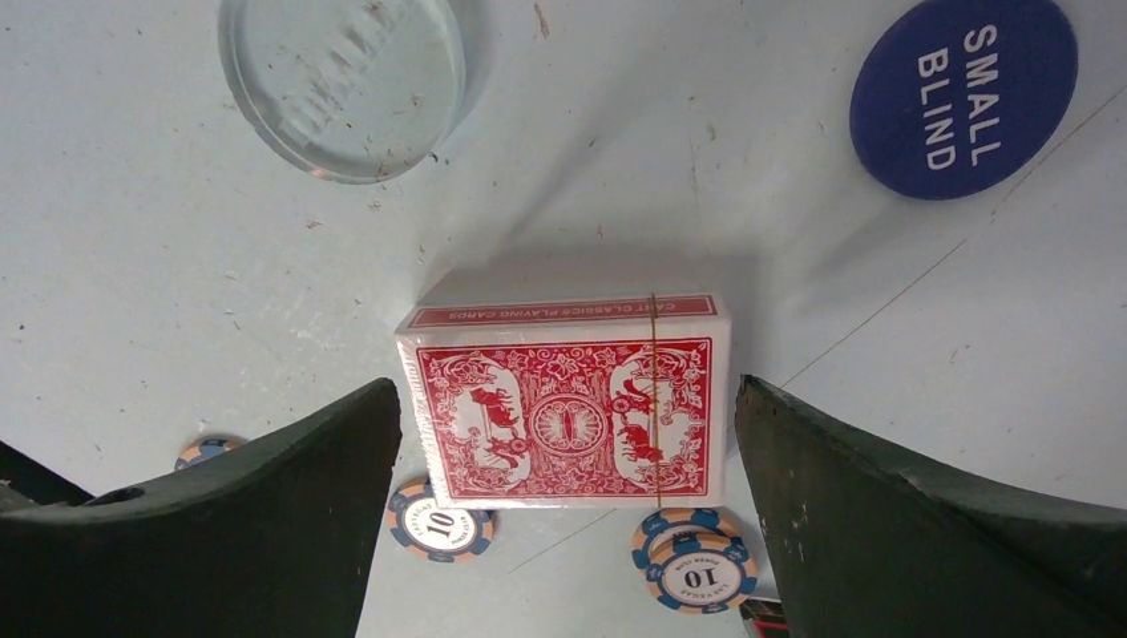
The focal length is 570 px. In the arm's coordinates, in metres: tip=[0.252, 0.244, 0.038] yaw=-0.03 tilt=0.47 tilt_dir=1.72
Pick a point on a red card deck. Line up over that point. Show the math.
Red card deck: pixel (569, 391)
Going straight down, the gripper lands at: (568, 373)
Error right in the picture ≈ 0.000 m
Error up in the picture ≈ -0.006 m
Picture right, in the arm's axes = (cos(yaw), sin(yaw)) = (cos(-0.03), sin(-0.03)) = (1.000, -0.030)
Picture up, in the arm's axes = (-sin(yaw), cos(yaw)) = (0.030, 1.000)
Move = error right × picture right + error up × picture up = 0.000 × (1.000, -0.030) + (-0.006) × (0.030, 1.000) = (0.000, -0.006) m
New position = tip + move = (0.252, 0.244) + (0.000, -0.006) = (0.252, 0.238) m
Length of the move = √(0.000² + (-0.006)²) = 0.006 m
Lined up already (within 0.02 m)? 0.006 < 0.02, so yes
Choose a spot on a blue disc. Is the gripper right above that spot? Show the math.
Blue disc: pixel (964, 87)
Going straight down, the gripper lands at: (568, 373)
Error right in the picture ≈ 0.091 m
Error up in the picture ≈ 0.073 m
Picture right, in the arm's axes = (cos(yaw), sin(yaw)) = (cos(-0.03), sin(-0.03)) = (1.000, -0.030)
Picture up, in the arm's axes = (-sin(yaw), cos(yaw)) = (0.030, 1.000)
Move = error right × picture right + error up × picture up = 0.091 × (1.000, -0.030) + 0.073 × (0.030, 1.000) = (0.093, 0.070) m
New position = tip + move = (0.252, 0.244) + (0.093, 0.070) = (0.345, 0.314) m
Length of the move = √(0.093² + 0.070²) = 0.116 m
Lined up (within 0.02 m)? 0.116 ≥ 0.02, so no
